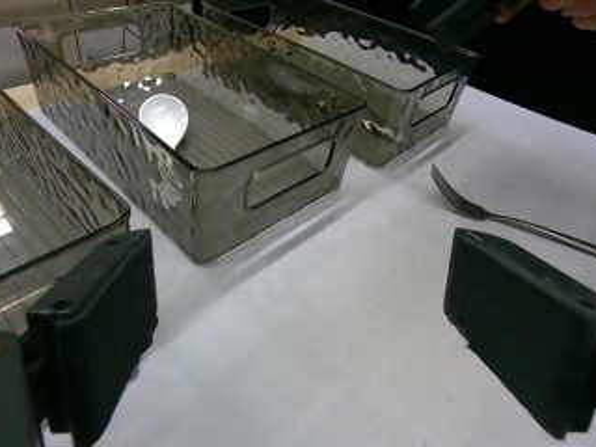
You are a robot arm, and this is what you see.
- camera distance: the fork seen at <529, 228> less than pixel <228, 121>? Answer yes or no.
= yes
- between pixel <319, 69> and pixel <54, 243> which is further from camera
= pixel <319, 69>
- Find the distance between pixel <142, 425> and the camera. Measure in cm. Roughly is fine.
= 19
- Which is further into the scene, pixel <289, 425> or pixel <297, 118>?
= pixel <297, 118>
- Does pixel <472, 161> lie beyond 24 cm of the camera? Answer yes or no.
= yes
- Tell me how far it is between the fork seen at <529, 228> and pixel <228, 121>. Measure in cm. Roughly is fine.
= 28
